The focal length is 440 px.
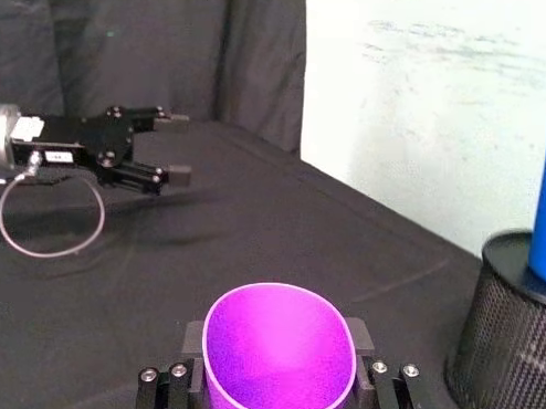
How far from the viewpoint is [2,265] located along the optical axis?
0.381 metres

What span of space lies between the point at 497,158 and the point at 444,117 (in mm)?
122

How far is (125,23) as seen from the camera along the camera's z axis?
741mm

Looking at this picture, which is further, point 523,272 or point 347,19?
point 347,19

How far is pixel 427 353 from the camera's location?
323 mm

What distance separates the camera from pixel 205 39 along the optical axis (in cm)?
81.5

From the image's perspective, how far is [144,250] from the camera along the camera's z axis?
1.382 ft

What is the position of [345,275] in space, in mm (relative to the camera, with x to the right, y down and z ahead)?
(66, 65, 407)

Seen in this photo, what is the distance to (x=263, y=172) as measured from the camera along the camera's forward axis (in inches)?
24.96

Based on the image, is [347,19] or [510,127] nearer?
[510,127]

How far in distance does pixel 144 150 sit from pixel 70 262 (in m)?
0.333

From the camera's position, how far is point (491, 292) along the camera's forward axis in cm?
24.9

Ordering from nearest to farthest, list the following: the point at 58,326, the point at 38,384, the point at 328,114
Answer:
the point at 38,384, the point at 58,326, the point at 328,114

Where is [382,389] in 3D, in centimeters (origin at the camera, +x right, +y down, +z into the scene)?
(3.4, 5.8, 14.0)

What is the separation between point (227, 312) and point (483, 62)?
0.690 meters

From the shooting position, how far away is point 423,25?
2.578ft

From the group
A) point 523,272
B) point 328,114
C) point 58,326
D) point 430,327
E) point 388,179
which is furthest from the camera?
point 328,114

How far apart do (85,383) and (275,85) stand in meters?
0.738

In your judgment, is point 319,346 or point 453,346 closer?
point 319,346

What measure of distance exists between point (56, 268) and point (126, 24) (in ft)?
1.714

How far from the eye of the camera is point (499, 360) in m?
0.251

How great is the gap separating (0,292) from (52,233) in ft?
0.321

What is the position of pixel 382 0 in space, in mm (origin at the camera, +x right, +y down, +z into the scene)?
(215, -401, 859)
